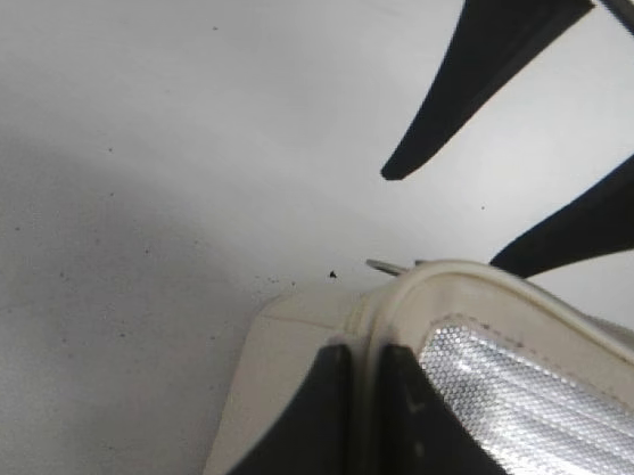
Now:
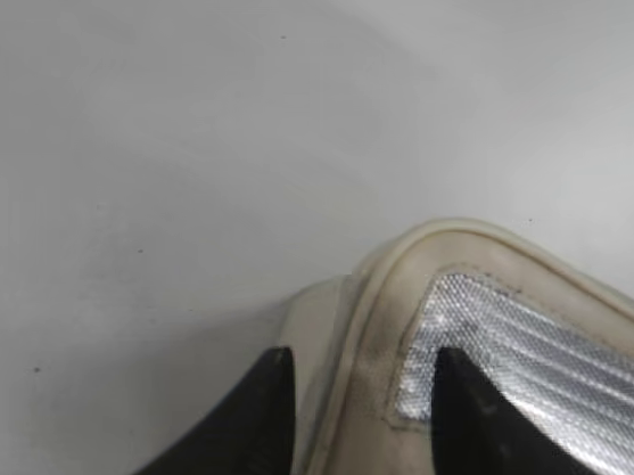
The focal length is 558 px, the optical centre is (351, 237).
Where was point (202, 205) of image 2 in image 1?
[116, 222]
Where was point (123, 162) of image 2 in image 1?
[18, 179]
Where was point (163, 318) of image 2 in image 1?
[80, 354]
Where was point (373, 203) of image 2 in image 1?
[313, 204]
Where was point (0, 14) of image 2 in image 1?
out of view
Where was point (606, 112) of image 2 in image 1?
[550, 91]
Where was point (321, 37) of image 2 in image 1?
[241, 24]
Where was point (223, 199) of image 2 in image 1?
[141, 213]
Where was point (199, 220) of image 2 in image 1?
[115, 239]
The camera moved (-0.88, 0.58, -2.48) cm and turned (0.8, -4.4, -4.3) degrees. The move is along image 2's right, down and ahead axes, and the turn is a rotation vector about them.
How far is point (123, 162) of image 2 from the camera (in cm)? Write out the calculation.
In image 1: (18, 179)
Lens distortion: small
Corrected for the turn = (18, 179) rotated by (-0.8, 4.4, 4.3) degrees = (79, 167)
Disparity in x = 79 - 123 = -44 px
Pixels from centre = 79 - 351 = -272 px
Depth = (focal length * move right - pixels from centre * move ahead) / disparity = (558 * (-0.88) - (-272) * (-2.48)) / (-44) = (-491.04 - 674.56) / (-44) = -1165.6 / (-44) = 26.5 cm
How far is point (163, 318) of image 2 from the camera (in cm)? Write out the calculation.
In image 1: (80, 354)
Lens distortion: small
Corrected for the turn = (80, 354) rotated by (-0.8, 4.4, 4.3) degrees = (123, 340)
Disparity in x = 123 - 163 = -40 px
Pixels from centre = 123 - 351 = -228 px
Depth = (focal length * move right - pixels from centre * move ahead) / disparity = (558 * (-0.88) - (-228) * (-2.48)) / (-40) = (-491.04 - 565.44) / (-40) = -1056.48 / (-40) = 26.4 cm
